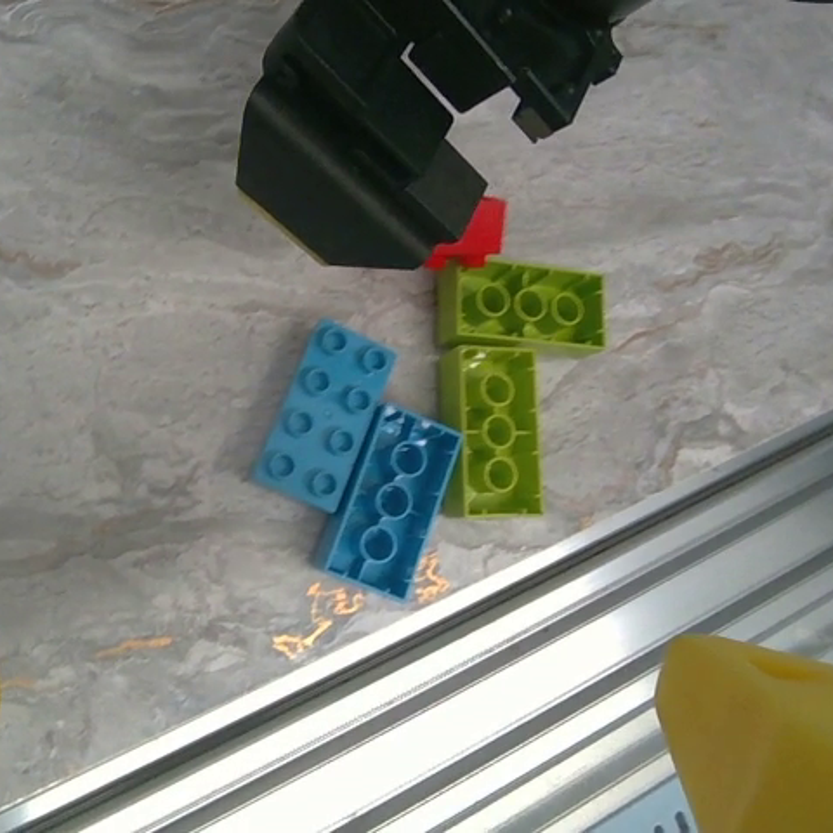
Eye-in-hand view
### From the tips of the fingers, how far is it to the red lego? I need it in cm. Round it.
19 cm.

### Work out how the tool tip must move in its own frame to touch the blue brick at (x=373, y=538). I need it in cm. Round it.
The gripper should go 2 cm right, 7 cm down and 13 cm forward.

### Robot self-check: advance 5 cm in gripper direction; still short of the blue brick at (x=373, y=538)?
yes

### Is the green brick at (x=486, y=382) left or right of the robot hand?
The answer is right.

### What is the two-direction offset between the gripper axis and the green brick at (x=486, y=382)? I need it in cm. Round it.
Go 6 cm right and 3 cm down.

